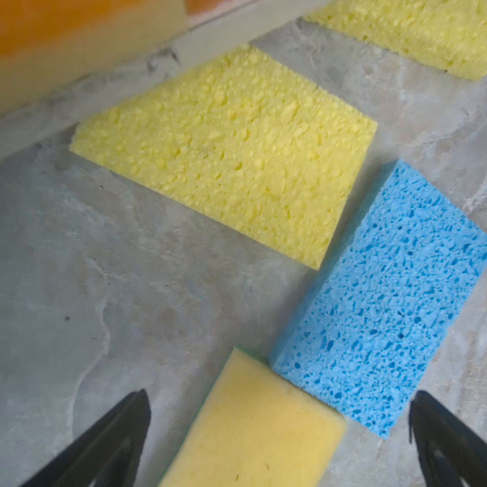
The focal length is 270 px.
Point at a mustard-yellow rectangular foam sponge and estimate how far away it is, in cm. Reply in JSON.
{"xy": [237, 139], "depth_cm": 12.5}
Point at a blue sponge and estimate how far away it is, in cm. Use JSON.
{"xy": [356, 345], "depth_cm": 14.6}
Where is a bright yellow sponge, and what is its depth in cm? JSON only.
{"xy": [451, 34], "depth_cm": 14.2}
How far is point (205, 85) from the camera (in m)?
0.121
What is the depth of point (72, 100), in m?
0.072
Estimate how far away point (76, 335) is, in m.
0.132
